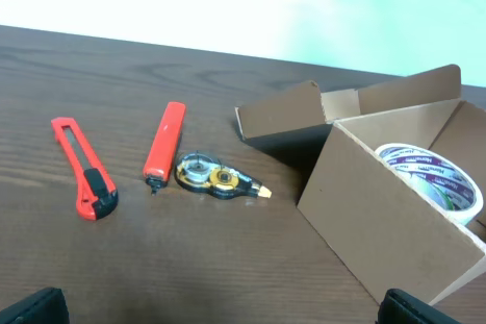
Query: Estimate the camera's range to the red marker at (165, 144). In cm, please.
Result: Roughly 31.6 centimeters
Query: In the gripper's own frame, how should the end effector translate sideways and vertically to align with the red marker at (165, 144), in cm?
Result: Left 5.1 centimeters; down 3.0 centimeters
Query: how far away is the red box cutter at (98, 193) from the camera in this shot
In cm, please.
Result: Roughly 28.8 centimeters
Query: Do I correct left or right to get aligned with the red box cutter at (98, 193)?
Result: Left
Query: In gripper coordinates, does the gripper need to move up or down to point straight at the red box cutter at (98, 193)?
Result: Down
